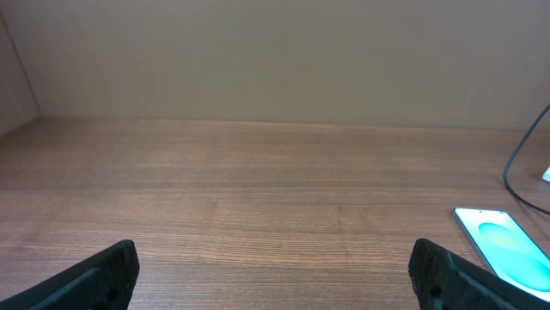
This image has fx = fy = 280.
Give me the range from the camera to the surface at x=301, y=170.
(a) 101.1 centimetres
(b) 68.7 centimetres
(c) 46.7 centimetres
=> c
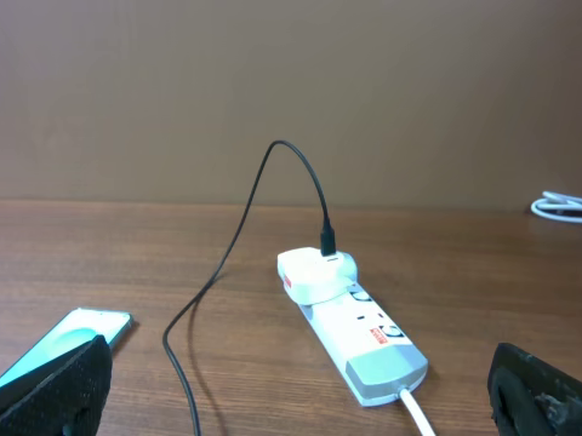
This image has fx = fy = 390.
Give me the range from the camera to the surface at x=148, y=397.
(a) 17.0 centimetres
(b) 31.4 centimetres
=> b
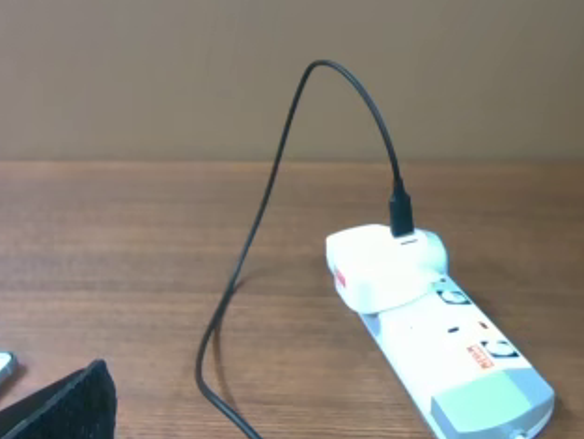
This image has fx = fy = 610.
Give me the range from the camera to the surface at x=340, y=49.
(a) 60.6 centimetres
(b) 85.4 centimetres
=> a
